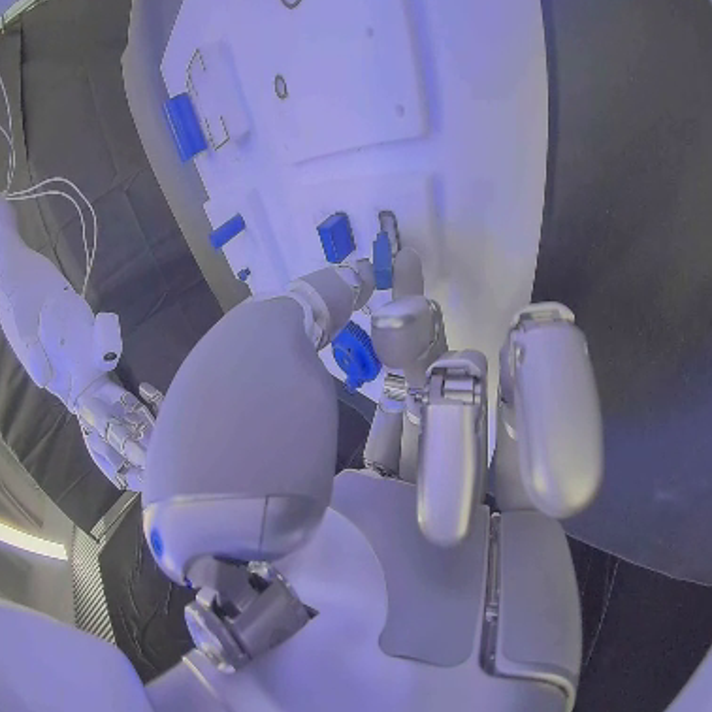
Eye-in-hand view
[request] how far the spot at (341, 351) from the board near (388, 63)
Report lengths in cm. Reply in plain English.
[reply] The actual distance between the spot at (341, 351) and the board near (388, 63) is close to 19.7 centimeters.
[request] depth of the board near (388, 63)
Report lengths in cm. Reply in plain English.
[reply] Relative to the camera, the board near (388, 63) sits at a depth of 7.6 centimeters.
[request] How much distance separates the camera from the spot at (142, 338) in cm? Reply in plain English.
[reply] The camera sees the spot at (142, 338) at a depth of 94.4 centimeters.
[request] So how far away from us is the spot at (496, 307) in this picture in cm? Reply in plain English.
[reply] From the lens, the spot at (496, 307) is about 12.4 centimeters away.
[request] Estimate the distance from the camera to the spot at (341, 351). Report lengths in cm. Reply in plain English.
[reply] The spot at (341, 351) appears at a camera distance of 24.9 centimeters.
